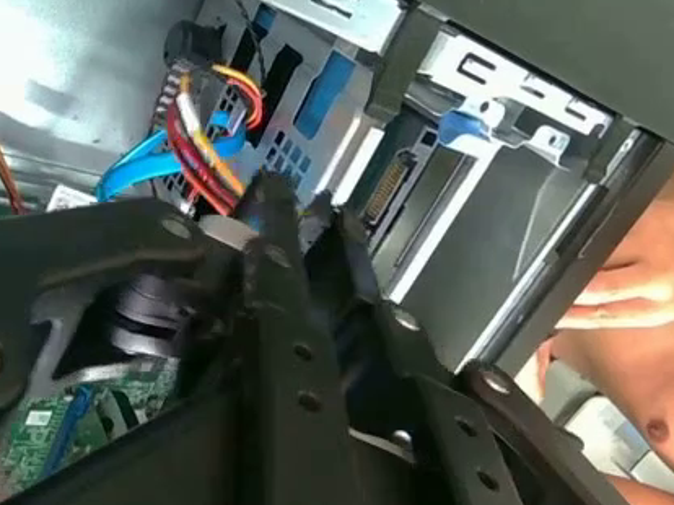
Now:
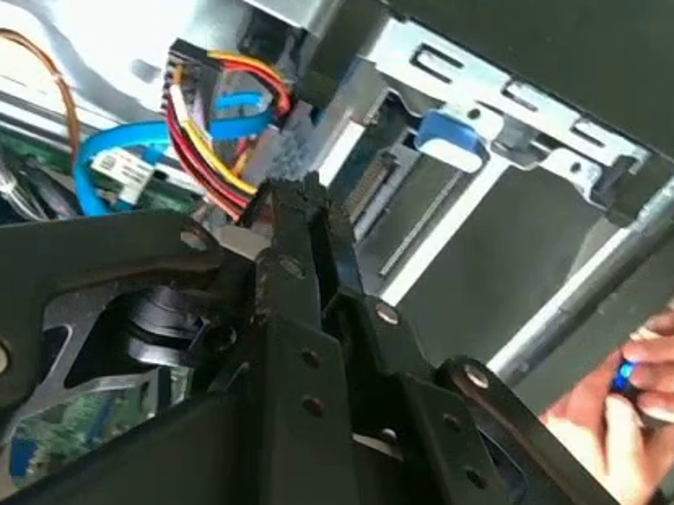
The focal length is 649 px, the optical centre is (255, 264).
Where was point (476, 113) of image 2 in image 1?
[485, 106]
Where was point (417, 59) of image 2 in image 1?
[462, 67]
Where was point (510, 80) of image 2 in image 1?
[528, 75]
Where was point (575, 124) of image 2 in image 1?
[568, 104]
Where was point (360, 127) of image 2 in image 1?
[381, 132]
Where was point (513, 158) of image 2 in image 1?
[506, 139]
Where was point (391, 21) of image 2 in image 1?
[444, 36]
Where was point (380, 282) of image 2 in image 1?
[396, 271]
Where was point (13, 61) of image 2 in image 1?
out of view
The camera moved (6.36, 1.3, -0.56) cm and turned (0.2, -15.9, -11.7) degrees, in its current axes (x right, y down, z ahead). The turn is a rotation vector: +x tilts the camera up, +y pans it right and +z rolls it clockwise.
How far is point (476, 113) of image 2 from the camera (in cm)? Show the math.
Same point in image 1: (485, 106)
Lens distortion: small
Without the rotation = (485, 106) rotated by (-0.2, 15.9, 11.7) degrees = (749, 161)
Parallax in x = 749 - 476 = 273 px
Pixels from centre = 749 - 255 = 494 px
Depth = (focal length · move right - pixels from centre · move ahead) / parallax = (649 · 6.36 - 494 · (-0.56)) / 273 = (4127.64 - (-276.64)) / 273 = 4404.28 / 273 = 16.1 cm
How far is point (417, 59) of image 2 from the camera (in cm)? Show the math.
Same point in image 1: (462, 67)
Lens distortion: small
Without the rotation = (462, 67) rotated by (-0.2, 15.9, 11.7) degrees = (728, 113)
Parallax in x = 728 - 417 = 311 px
Pixels from centre = 728 - 255 = 473 px
Depth = (focal length · move right - pixels from centre · move ahead) / parallax = (649 · 6.36 - 473 · (-0.56)) / 311 = (4127.64 - (-264.88)) / 311 = 4392.52 / 311 = 14.1 cm
